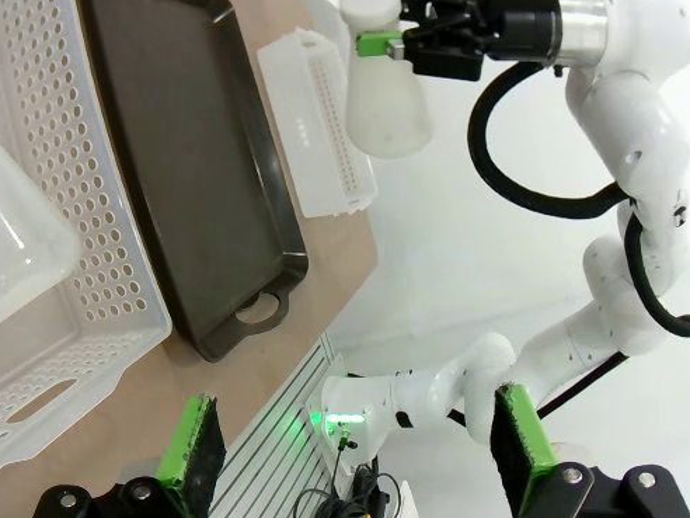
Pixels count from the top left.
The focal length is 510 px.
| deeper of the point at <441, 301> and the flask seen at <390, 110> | The point at <441, 301>. |
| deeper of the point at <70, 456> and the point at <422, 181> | The point at <422, 181>. |
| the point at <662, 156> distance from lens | 40.2 cm. |
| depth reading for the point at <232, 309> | 52.0 cm. |
